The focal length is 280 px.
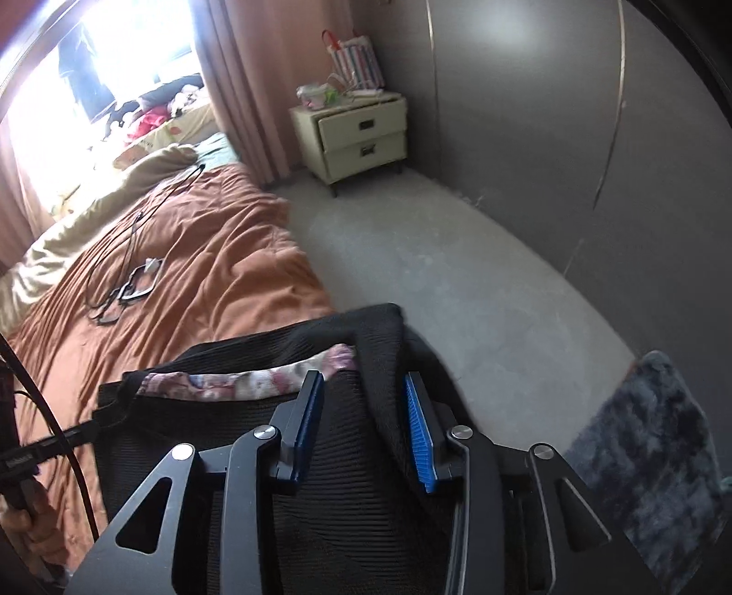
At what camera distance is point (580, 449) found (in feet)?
1.902

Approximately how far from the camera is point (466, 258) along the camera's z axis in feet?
3.577

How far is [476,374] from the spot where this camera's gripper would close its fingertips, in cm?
75.3

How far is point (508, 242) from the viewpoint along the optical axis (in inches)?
44.70

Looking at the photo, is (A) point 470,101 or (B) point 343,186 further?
(B) point 343,186

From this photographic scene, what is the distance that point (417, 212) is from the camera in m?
1.311

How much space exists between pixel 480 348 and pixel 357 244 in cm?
64.3

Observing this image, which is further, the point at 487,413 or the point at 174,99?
the point at 174,99

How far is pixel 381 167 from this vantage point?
5.358 ft

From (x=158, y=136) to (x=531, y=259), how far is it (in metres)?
1.998

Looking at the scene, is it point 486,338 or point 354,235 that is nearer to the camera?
point 486,338

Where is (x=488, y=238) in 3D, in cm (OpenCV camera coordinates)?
(53.8, -31.3, 116.4)

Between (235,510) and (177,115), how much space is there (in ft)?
6.100

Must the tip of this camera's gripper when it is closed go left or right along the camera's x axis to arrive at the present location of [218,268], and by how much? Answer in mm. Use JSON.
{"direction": "left", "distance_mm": 153}

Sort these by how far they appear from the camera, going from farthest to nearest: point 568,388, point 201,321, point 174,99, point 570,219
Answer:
point 174,99 > point 570,219 > point 568,388 > point 201,321

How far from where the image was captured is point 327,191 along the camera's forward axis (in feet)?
4.916

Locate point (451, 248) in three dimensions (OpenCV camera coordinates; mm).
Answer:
(355, -252, 1136)

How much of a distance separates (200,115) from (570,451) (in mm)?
2187

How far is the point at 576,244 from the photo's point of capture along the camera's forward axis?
907mm

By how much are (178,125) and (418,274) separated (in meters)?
1.540

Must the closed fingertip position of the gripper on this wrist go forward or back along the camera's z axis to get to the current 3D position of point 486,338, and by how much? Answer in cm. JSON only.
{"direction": "forward", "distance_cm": 73.3}

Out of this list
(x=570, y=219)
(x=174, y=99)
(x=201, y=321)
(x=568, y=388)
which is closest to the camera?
(x=201, y=321)

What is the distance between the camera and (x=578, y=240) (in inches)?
34.97

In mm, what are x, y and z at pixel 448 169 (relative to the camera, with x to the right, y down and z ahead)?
(428, -720, 1331)

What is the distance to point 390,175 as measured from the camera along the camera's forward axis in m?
1.587

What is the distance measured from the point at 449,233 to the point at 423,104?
701mm

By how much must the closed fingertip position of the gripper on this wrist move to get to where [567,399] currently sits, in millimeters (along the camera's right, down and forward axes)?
(606, 230, 557)
